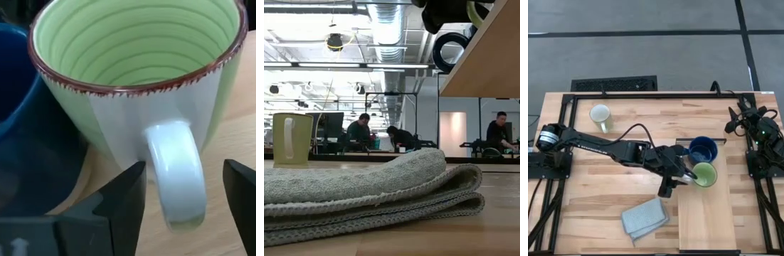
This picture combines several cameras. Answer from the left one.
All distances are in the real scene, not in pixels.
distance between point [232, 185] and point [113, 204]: 2 inches
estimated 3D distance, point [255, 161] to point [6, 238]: 7 inches
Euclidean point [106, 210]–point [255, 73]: 9 inches
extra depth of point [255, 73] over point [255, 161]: 2 inches
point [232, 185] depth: 4 inches
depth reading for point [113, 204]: 3 inches
